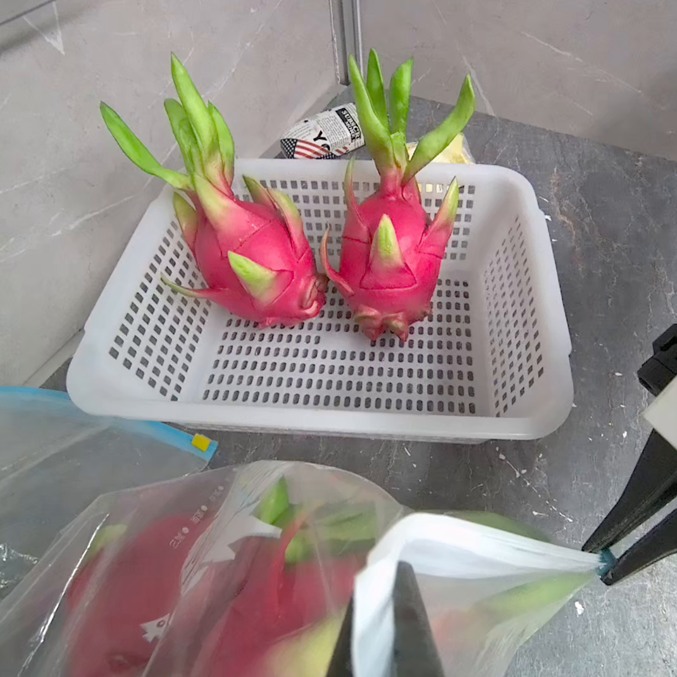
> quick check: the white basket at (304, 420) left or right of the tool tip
left
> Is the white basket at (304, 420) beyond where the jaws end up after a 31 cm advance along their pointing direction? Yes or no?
No
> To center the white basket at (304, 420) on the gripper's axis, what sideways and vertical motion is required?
5.1 cm left / 7.2 cm down
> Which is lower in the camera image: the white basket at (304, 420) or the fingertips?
The fingertips
